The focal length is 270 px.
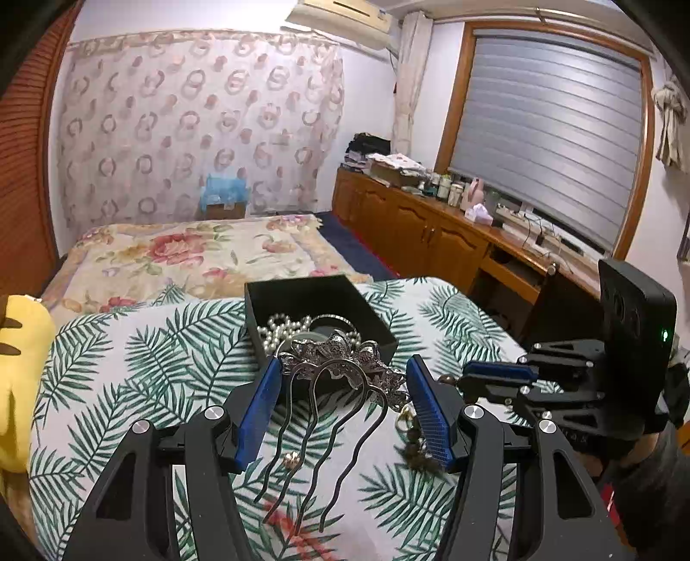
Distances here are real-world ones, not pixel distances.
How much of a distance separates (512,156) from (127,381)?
6.687ft

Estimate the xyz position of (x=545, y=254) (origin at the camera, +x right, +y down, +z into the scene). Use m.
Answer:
(1.132, -0.222, 1.175)

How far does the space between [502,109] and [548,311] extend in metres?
1.535

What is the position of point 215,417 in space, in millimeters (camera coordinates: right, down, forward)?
(-41, 39, 71)

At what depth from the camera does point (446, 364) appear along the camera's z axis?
1.047ft

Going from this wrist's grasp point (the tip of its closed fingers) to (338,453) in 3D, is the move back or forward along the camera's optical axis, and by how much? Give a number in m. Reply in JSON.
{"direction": "forward", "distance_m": 0.070}

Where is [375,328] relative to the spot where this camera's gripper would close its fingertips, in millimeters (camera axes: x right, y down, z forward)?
(34, 2, 154)

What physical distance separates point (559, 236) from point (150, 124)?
2.752m

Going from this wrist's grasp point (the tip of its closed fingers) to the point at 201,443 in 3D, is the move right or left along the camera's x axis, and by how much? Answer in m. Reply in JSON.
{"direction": "left", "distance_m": 0.041}

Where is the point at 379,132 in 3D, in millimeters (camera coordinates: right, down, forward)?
(321, -1488, 2112)

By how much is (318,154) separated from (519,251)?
1.698 m

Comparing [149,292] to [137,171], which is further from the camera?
[137,171]

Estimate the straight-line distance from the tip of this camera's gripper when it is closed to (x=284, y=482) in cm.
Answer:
13.0

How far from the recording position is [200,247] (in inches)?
39.66

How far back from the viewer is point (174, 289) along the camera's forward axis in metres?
0.684

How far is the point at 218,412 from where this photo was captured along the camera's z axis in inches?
2.86

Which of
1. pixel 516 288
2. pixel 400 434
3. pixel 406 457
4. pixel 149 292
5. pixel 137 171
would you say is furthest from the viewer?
pixel 137 171

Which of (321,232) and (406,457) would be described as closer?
(406,457)

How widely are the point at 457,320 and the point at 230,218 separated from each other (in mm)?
1714

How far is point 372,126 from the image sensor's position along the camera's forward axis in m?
2.065

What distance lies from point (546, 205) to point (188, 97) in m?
2.492

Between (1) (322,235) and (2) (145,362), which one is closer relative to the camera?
(2) (145,362)

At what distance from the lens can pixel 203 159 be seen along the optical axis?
157.6cm

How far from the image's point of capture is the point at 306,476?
0.177 metres

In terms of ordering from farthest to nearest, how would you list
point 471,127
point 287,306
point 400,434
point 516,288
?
point 471,127 > point 516,288 > point 287,306 > point 400,434

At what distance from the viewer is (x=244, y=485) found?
156 millimetres

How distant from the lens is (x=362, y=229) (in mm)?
2040
